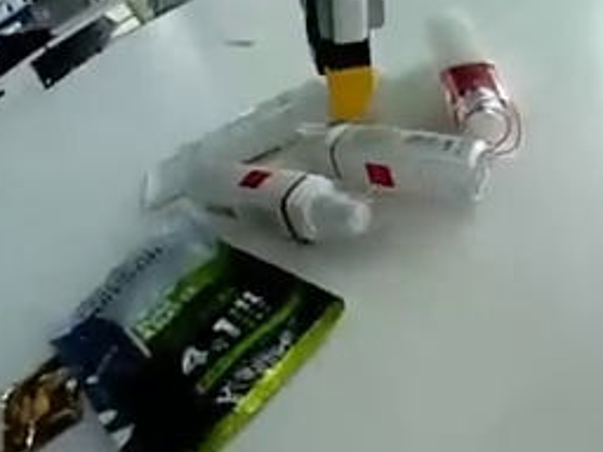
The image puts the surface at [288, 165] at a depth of 0.318 meters.
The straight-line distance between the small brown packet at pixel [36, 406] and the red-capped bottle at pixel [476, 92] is 0.303 meters.
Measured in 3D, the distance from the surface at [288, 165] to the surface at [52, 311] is 0.183 meters.
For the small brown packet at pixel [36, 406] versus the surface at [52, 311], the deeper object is the surface at [52, 311].
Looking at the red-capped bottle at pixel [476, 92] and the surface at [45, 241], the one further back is the surface at [45, 241].
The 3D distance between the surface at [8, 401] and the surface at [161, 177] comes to 0.189 meters.
